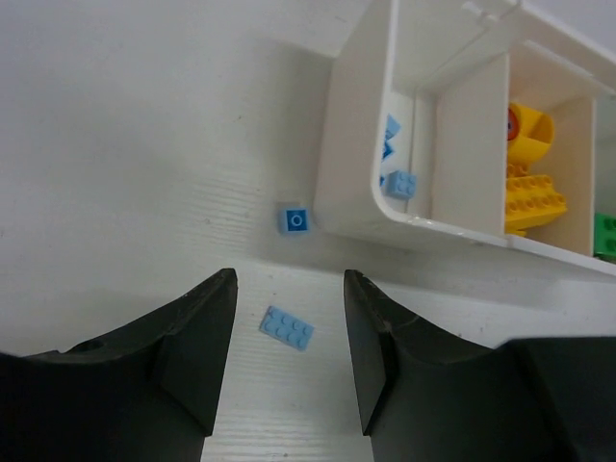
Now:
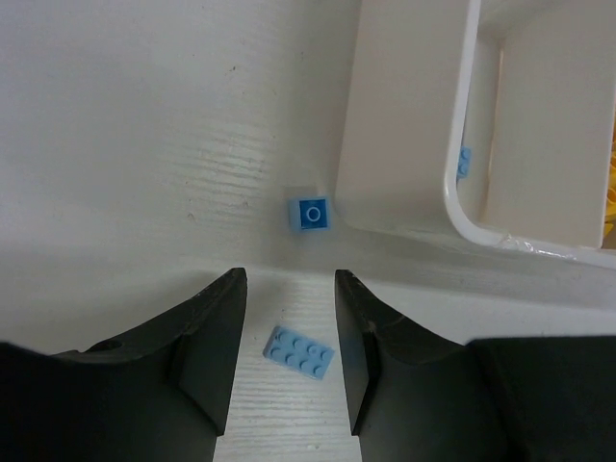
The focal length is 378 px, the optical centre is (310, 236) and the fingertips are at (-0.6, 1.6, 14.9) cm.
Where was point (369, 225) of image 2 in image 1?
[337, 226]
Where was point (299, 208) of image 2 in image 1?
[286, 216]
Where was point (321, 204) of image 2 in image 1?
[303, 213]
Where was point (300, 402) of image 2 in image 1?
[287, 369]
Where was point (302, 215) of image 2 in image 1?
[289, 221]
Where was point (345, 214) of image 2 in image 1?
[319, 220]
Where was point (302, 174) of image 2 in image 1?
[289, 192]
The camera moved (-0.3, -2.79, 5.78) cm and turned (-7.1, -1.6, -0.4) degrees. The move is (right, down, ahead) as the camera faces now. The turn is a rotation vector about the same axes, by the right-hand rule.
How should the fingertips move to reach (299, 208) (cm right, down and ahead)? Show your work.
Match in image 1: (286, 216)
Lens distortion: small
With the camera's turn undone = (286, 216) rotated by (7.1, 1.6, 0.4) degrees = (297, 168)
Disparity in y = 168 - 208 = -40 px
Pixels from centre = 168 - 236 = -68 px
Depth = (focal length * move down - pixels from centre * move ahead) / disparity = (378 * (-2.79) - (-68) * 5.78) / (-40) = (-1054.62 - (-393.04)) / (-40) = -661.58 / (-40) = 16.5 cm
Right of the camera = (x - centre x) * depth / focal length = (299 - 310) * 16.5 / 378 = -0.5 cm
Down from the camera = (y - centre y) * depth / focal length = (208 - 236) * 16.5 / 378 = -1.2 cm
From the fingertips = (right, down, depth) - fingertips = (-0.5, -1.2, 16.5) - (-0.6, 1.6, 14.9) = (0.1, -2.8, 1.6) cm
Would closing now pinch that exact spot? no
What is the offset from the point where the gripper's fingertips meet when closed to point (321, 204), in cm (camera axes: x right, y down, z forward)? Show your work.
Match in image 1: (303, 213)
Lens distortion: small
With the camera's turn undone = (303, 213) rotated by (7.1, 1.6, 0.4) degrees = (314, 165)
Disparity in y = 165 - 204 = -39 px
Pixels from centre = 165 - 236 = -71 px
Depth = (focal length * move down - pixels from centre * move ahead) / disparity = (378 * (-2.79) - (-71) * 5.78) / (-39) = (-1054.62 - (-410.38)) / (-39) = -644.24 / (-39) = 16.5 cm
Right of the camera = (x - centre x) * depth / focal length = (321 - 310) * 16.5 / 378 = 0.5 cm
Down from the camera = (y - centre y) * depth / focal length = (204 - 236) * 16.5 / 378 = -1.4 cm
From the fingertips = (right, down, depth) - fingertips = (0.5, -1.4, 16.5) - (-0.6, 1.6, 14.9) = (1.1, -3.0, 1.6) cm
Would closing now pinch that exact spot? no
